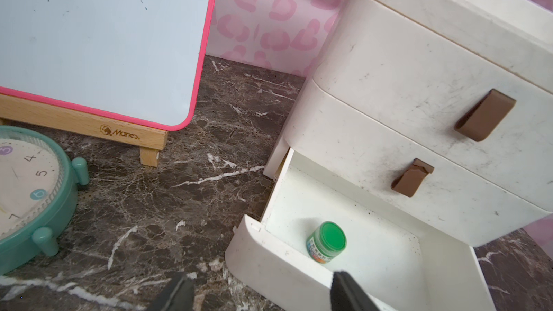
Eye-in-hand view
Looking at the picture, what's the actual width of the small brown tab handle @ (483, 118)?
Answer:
23 mm.
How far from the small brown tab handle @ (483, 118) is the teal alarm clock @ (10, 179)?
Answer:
388 mm.
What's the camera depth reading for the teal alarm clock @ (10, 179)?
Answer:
192 mm.
